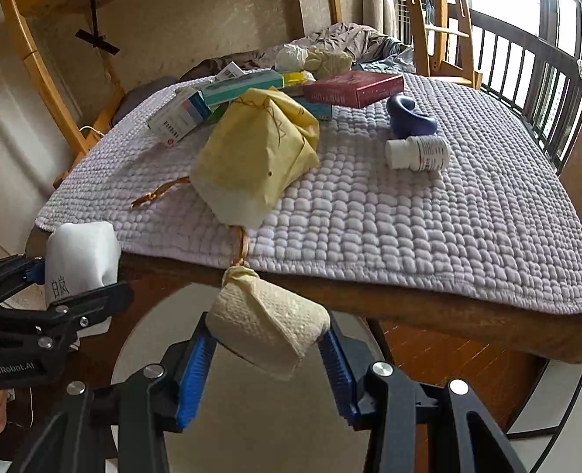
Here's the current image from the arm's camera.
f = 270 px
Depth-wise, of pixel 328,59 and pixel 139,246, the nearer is pixel 139,246.
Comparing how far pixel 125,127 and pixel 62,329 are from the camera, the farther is pixel 125,127.
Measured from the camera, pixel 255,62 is 146 cm away.
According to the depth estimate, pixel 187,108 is 27 cm from the camera.
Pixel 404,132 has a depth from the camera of 22 cm.
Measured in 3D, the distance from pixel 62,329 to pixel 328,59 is 39 cm.
